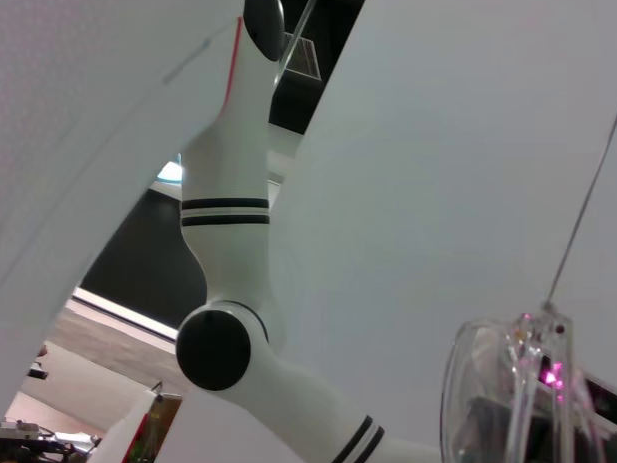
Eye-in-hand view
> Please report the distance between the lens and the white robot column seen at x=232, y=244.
459 mm.
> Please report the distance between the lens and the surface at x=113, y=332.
3667 mm.
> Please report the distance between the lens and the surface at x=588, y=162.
713 mm.
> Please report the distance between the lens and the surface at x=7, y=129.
208 mm.
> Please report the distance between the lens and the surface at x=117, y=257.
3872 mm.
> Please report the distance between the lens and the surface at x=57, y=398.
2783 mm.
